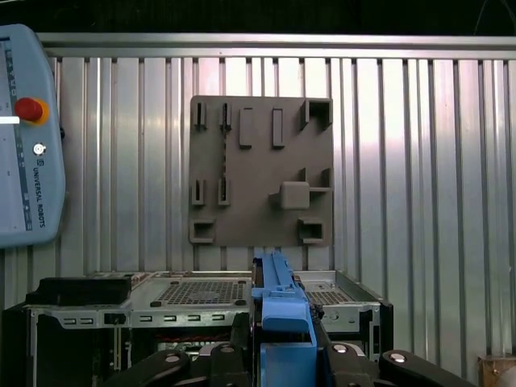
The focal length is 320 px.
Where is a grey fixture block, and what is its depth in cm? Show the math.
Position in the image: (262, 149)
Endpoints: (261, 97), (261, 245)
Span in the image = 245 − 97 = 148 px
Real span ≈ 21.3 cm
Depth = focal length × real span / span in the image = 320 × 21.3 / 148 = 46.1 cm
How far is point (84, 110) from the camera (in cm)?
46.0
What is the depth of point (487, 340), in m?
0.48
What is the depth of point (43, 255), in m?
0.45
